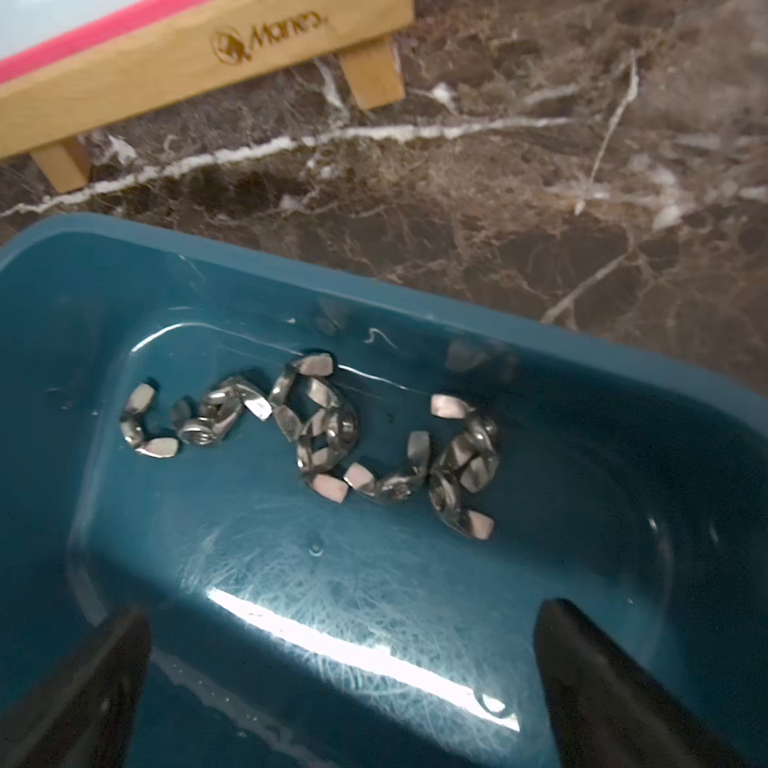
The wooden stand at pixel (156, 80) lies, in relation to the box at pixel (3, 465), on the right side of it in the image.
The vertical direction in the picture that takes the box at pixel (3, 465) to the wooden stand at pixel (156, 80) is up.
